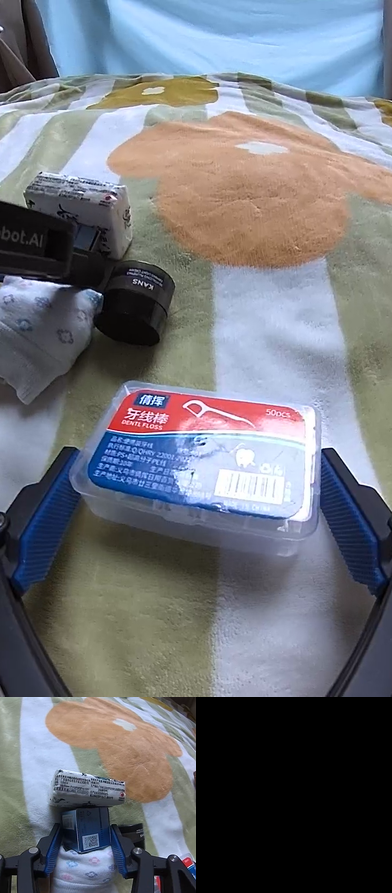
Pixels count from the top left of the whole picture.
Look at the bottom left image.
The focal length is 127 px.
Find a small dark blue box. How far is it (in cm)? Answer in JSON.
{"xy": [87, 828], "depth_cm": 10.0}
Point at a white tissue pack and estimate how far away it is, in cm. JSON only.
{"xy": [87, 788], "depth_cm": 9.4}
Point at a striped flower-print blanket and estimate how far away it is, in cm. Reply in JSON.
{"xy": [3, 762], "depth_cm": 12.8}
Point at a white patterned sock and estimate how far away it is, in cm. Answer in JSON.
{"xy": [83, 874], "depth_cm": 8.8}
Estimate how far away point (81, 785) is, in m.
0.09
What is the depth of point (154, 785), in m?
0.17
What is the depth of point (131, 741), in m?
0.18
